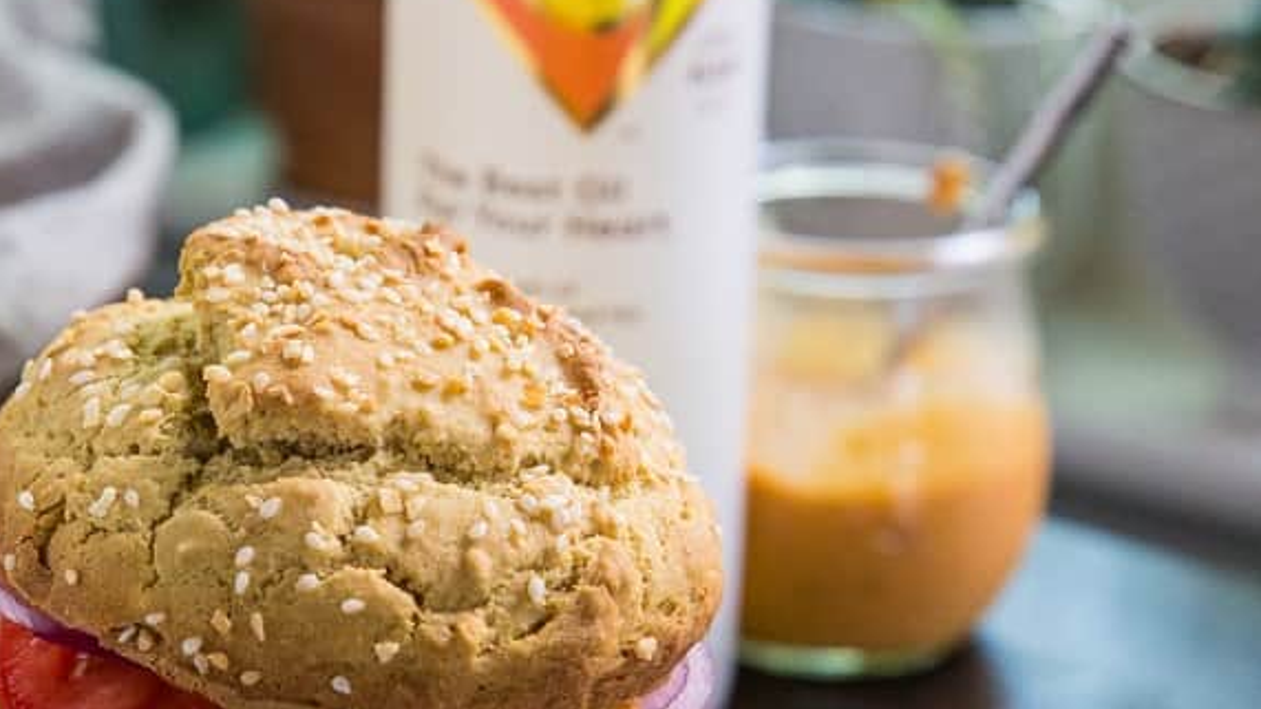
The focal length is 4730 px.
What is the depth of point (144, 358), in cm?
63.9
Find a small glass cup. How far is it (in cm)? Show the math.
Pixel: (886, 411)
Opposite edges: (873, 670), (902, 146)
Apparent size = √((902 - 873)² + (670 - 146)²) = 525 px
Actual size ≈ 9.2 cm
Distance from the camera = focal length × actual size / apparent size = 4730 × 9.2 / 525 = 82.9 cm
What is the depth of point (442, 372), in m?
0.62
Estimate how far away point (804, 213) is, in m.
0.87
